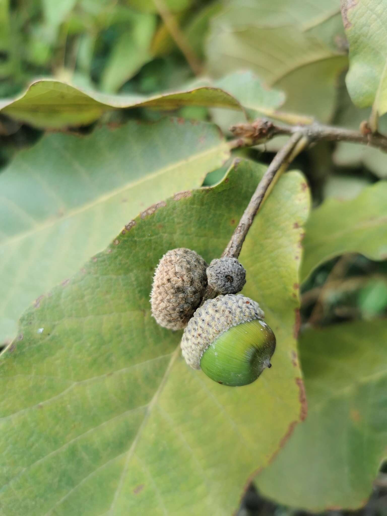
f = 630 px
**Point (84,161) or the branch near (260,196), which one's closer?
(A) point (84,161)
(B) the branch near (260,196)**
B

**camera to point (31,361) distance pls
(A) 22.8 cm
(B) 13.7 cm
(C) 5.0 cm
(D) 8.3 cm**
B

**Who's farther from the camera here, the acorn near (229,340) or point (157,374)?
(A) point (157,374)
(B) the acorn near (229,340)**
A

